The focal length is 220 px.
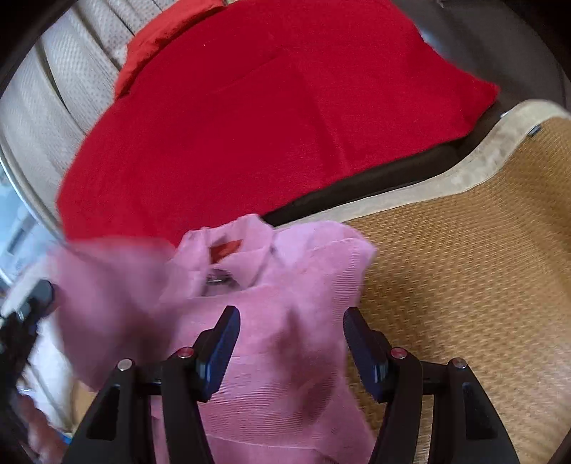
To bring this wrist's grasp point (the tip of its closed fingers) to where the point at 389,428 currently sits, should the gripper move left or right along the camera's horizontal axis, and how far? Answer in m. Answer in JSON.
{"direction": "right", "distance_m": 0.027}

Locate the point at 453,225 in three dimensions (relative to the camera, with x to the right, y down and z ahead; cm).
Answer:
(18.5, -3.1, 19.7)

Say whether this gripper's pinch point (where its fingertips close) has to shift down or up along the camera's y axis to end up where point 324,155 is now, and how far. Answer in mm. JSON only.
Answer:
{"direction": "up", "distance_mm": 211}

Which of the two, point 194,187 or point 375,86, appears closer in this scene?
point 375,86

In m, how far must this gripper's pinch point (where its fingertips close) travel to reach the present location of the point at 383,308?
0.102

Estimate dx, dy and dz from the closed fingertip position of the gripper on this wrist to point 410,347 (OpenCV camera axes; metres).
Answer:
(0.099, 0.041, 0.020)

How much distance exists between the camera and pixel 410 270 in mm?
193

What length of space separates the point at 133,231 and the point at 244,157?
381 mm

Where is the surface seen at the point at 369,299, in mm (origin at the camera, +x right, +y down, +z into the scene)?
(76, 44, 196)

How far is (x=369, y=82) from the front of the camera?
0.955ft

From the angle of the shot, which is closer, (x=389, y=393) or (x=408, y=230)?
(x=389, y=393)

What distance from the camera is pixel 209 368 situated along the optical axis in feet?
0.241

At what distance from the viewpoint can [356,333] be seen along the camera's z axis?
0.097 metres

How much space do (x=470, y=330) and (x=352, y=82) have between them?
408 millimetres

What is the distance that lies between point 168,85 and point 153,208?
13.15 inches

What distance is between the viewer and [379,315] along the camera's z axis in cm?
18.2

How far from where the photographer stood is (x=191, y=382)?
6.7 centimetres

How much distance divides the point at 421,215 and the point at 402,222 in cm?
2.7

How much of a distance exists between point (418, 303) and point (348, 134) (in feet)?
0.990

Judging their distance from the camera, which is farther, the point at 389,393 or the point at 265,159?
the point at 265,159

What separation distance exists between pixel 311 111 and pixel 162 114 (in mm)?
380

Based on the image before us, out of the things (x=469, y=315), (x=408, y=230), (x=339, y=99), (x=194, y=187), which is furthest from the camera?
(x=194, y=187)

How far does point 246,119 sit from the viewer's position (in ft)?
1.238

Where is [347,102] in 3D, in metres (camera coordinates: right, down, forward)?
(0.104, -0.265, 0.316)

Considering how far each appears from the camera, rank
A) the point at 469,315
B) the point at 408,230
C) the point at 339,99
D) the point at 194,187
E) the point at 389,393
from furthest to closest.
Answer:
the point at 194,187, the point at 339,99, the point at 408,230, the point at 469,315, the point at 389,393

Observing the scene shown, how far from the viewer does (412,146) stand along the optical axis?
1.046ft

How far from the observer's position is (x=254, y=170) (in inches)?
16.05
